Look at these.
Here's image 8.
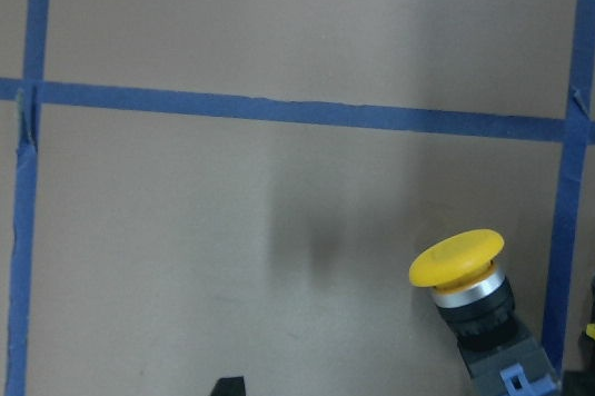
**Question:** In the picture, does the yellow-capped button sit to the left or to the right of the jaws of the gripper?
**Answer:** right

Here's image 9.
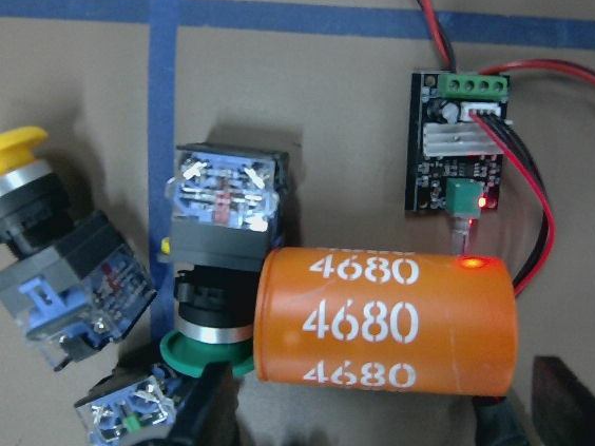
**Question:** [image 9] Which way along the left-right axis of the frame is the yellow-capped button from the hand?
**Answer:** left

